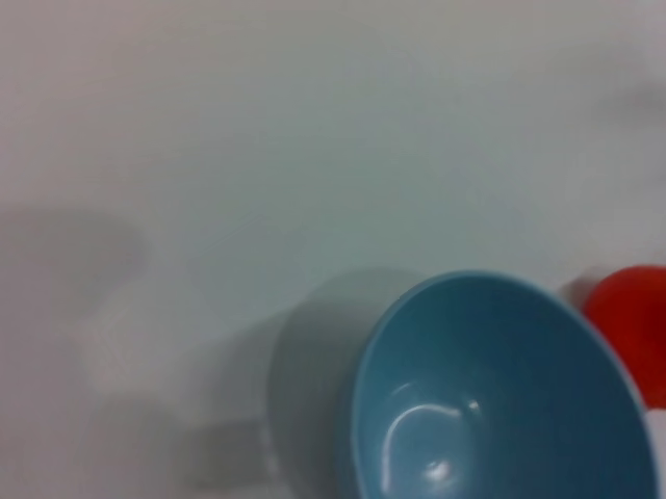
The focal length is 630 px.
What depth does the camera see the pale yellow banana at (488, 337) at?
can't see any pale yellow banana
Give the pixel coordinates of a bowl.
(489, 395)
